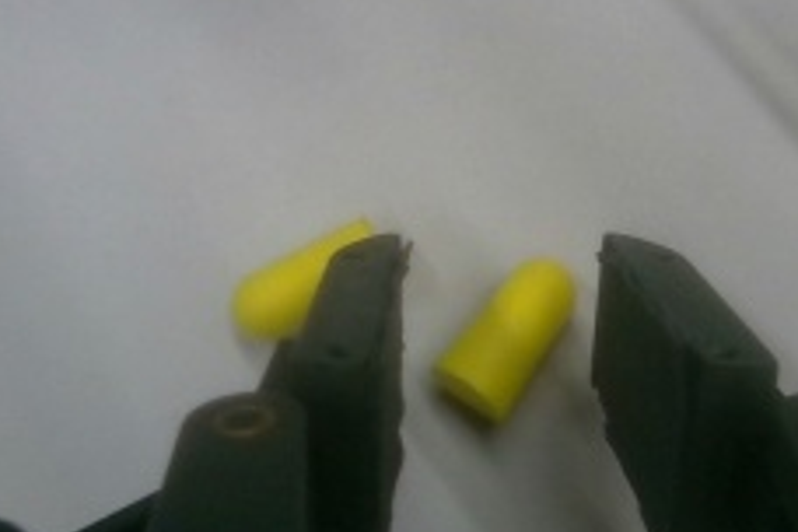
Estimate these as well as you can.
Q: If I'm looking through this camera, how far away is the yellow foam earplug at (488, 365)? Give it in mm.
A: approximately 105 millimetres
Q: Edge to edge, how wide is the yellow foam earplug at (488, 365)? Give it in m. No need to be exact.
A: approximately 0.01 metres
